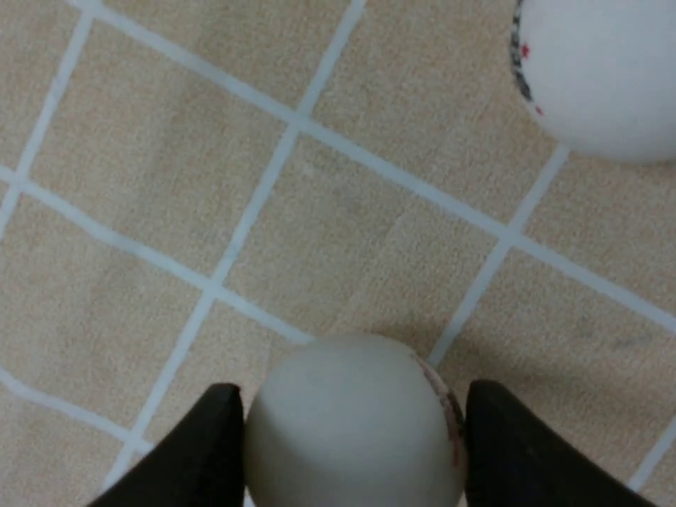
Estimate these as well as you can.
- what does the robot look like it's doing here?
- It looks like it's picking up or placing a white ball-like object on a tan, gridded surface.
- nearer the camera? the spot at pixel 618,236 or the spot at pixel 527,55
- The spot at pixel 527,55
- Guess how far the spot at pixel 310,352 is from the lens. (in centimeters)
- Around 10.7 centimetres
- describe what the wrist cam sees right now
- A white, rounded ball-like object sits between two black gripper fingers at the bottom of the view. A second white rounded object with dark and red markings is partly visible at the top right. The surface below is tan with a grid of pale lines.
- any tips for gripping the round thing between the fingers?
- Center the fingers on its widest part and close gently so it doesn't slip or roll away.
